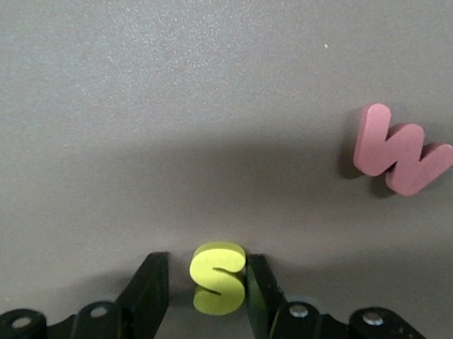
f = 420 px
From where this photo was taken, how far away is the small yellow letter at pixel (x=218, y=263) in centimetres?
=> 15cm
